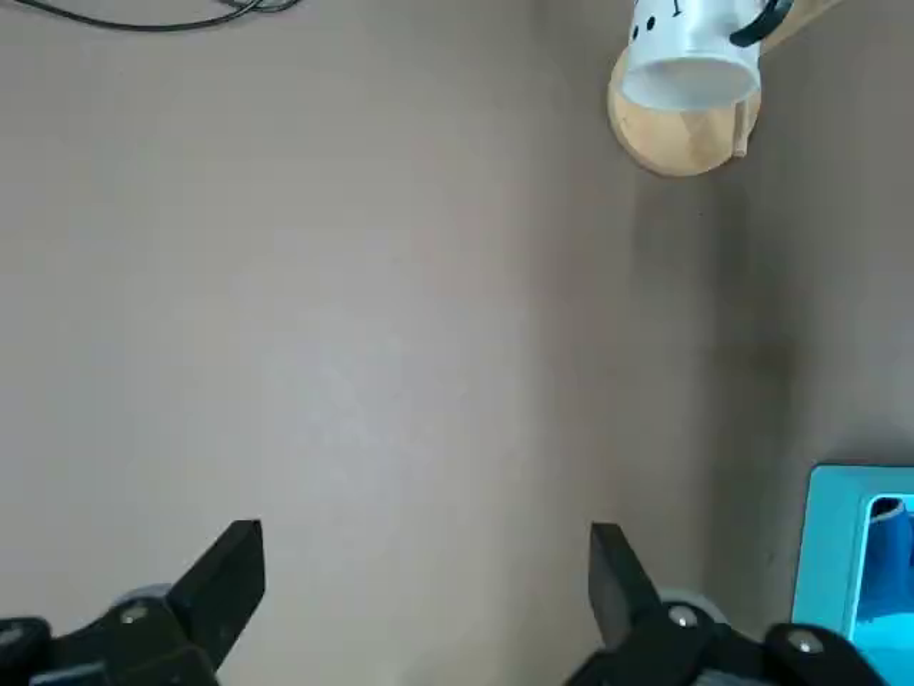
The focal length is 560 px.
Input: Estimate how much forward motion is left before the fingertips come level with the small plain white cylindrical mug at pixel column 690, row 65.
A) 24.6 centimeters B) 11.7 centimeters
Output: A) 24.6 centimeters
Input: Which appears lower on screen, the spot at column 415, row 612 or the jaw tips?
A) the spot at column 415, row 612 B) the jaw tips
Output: A) the spot at column 415, row 612
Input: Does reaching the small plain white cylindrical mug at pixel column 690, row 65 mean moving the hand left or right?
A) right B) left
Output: A) right
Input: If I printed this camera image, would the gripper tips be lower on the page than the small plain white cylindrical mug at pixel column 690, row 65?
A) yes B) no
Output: A) yes
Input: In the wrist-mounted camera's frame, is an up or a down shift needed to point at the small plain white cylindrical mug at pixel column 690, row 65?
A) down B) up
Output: B) up
